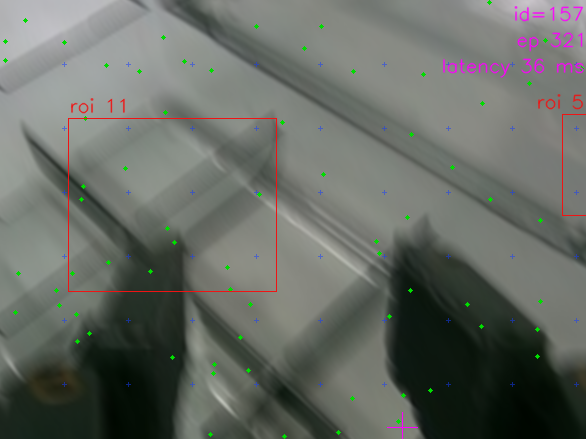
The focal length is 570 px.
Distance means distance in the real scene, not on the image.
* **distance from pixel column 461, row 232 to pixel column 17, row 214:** 146 millimetres
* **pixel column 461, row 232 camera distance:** 153 millimetres
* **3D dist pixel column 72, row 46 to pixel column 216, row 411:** 121 millimetres
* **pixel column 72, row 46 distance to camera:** 178 millimetres
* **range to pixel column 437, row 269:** 88 millimetres
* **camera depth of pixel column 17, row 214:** 192 millimetres
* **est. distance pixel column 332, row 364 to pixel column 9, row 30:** 216 millimetres
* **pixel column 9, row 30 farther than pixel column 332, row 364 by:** 99 millimetres
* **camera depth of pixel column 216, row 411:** 150 millimetres
